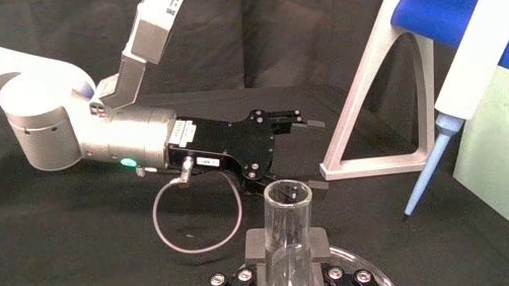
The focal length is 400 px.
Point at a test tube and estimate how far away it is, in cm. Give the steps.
Location: (295, 280)
Endpoints: (266, 251), (309, 251)
Size in the image = 309 - 266 = 43 px
Physical size ≈ 1.5 cm
Depth = focal length * physical size / size in the image = 400 * 1.5 / 43 = 14.0 cm
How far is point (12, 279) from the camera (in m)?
0.36
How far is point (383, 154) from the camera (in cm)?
59.4
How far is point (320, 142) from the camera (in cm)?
62.6
